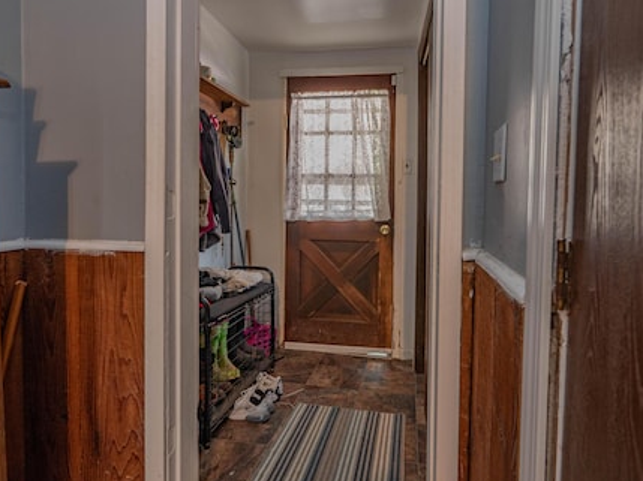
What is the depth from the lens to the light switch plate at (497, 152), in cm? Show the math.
Edges: (501, 124), (500, 183)
Real size across the line of sight ≈ 13.8 cm
Apparent size = √((501 − 500)² + (183 − 124)²) = 59 px
Focal length ≈ 440 px
Depth = focal length × real size ÷ apparent size = 440 × 13.8 ÷ 59 = 102.9 cm
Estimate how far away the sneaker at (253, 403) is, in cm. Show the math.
Edges: (228, 418), (277, 396)
Real size across the line of sight ≈ 30.0 cm
Apparent size = √((277 − 228)² + (418 − 396)²) = 54 px
Depth = focal length × real size ÷ apparent size = 440 × 30.0 ÷ 54 = 244.4 cm
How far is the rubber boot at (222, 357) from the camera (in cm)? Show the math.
Edges: (220, 323), (234, 379)
Real size across the line of sight ≈ 32.2 cm
Apparent size = √((234 − 220)² + (379 − 323)²) = 58 px
Depth = focal length × real size ÷ apparent size = 440 × 32.2 ÷ 58 = 244.3 cm
